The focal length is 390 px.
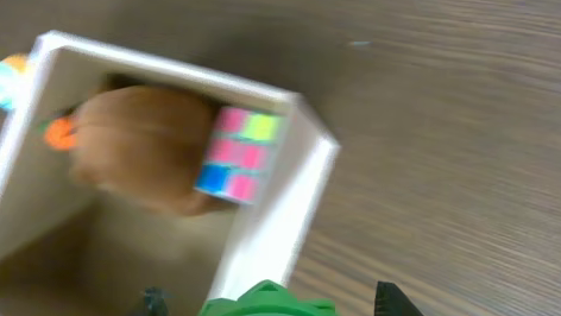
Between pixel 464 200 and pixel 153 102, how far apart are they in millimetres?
196

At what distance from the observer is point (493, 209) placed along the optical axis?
9.37 inches

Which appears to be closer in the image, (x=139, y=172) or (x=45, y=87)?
(x=139, y=172)

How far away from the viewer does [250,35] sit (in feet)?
1.05

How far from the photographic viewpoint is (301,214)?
0.882 feet

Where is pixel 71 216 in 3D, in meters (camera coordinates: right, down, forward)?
(-0.175, 0.049, 0.310)

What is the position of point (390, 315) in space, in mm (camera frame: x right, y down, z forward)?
(21, 31, 76)

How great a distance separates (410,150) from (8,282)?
12.05 inches

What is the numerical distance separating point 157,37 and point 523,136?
0.992 ft

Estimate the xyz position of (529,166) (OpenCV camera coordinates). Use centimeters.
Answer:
(14.7, 0.5, 23.7)

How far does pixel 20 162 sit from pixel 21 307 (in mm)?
102

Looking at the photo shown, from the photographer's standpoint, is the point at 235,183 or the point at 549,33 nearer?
the point at 235,183

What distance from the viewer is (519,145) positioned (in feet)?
0.79

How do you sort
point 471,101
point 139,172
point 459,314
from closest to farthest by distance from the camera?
point 139,172
point 459,314
point 471,101

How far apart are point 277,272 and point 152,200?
96 millimetres

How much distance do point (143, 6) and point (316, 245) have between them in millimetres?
280

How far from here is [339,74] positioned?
0.29 meters

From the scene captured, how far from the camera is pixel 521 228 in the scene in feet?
0.76

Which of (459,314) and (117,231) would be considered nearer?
(459,314)

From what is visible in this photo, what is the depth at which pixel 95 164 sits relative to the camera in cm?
21.9

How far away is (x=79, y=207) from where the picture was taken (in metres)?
0.31

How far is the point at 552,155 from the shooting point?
23.4 cm

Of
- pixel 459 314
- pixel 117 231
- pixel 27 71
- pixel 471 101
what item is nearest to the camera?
pixel 459 314
